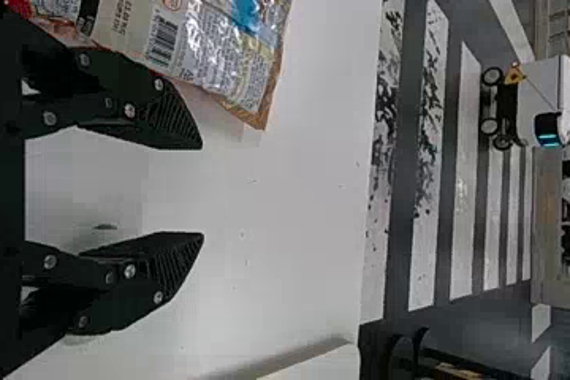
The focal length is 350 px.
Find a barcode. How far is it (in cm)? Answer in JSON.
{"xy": [163, 34], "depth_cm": 23.9}
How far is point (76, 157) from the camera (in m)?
0.241
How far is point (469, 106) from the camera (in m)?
3.148
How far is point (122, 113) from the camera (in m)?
0.160
